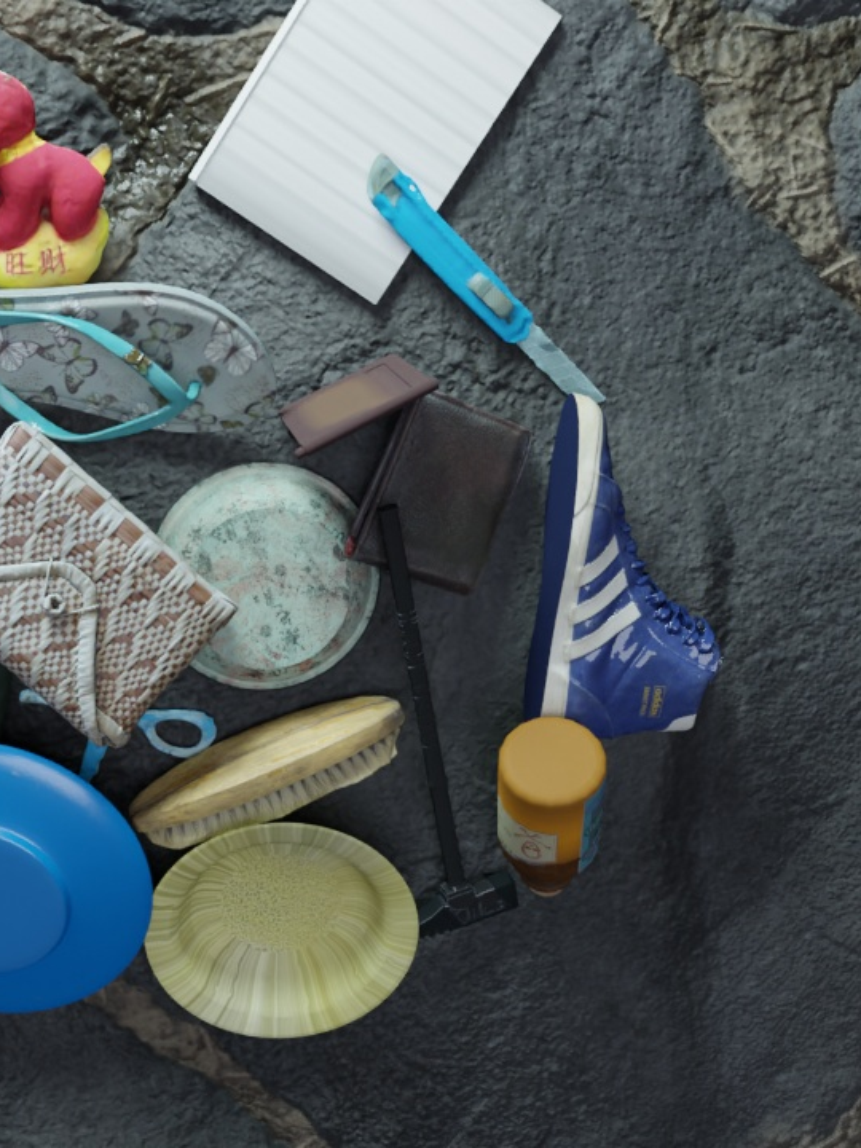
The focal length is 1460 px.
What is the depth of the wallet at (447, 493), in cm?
94.9
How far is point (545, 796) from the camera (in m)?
0.942
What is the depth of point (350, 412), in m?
0.891
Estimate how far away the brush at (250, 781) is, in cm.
97.9
